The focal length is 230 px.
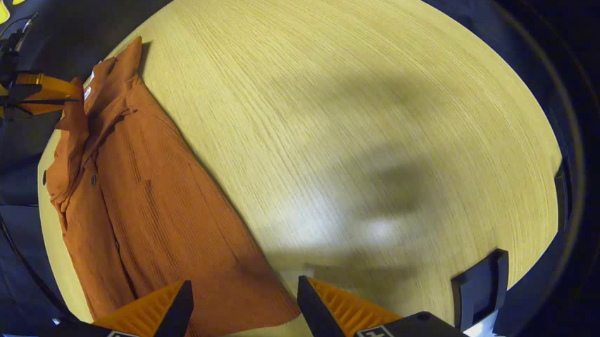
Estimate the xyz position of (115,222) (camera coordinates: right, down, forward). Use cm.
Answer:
(-24.4, 8.1, 22.1)

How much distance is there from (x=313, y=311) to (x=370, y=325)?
40 mm

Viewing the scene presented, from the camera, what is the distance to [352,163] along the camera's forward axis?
17.6cm

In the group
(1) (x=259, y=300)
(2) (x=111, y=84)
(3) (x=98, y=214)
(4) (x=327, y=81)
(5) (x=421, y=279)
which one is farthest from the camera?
(2) (x=111, y=84)

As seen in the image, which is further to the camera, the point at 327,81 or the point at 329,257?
the point at 327,81

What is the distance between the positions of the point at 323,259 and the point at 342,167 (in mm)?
83

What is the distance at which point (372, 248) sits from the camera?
0.523 ft

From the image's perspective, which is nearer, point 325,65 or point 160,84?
point 325,65

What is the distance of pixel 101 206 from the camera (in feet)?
0.77

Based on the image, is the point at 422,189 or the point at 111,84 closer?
the point at 422,189

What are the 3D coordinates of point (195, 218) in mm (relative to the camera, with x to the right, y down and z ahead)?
(-99, 55, 195)

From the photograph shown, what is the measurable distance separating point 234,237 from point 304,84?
170mm

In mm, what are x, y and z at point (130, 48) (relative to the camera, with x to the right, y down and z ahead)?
(-281, -264, 269)

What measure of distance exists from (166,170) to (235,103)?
4.44 inches

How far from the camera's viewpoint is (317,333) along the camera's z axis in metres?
0.09

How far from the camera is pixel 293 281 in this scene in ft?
0.55

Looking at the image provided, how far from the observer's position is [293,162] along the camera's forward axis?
188mm

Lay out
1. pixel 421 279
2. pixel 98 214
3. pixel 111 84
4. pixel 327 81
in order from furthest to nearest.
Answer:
pixel 111 84, pixel 98 214, pixel 327 81, pixel 421 279

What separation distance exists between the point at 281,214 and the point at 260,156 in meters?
0.06

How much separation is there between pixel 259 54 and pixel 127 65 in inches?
9.63

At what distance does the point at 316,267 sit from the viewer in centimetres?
16.7

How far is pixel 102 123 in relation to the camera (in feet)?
0.84

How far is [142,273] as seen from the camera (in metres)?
0.20
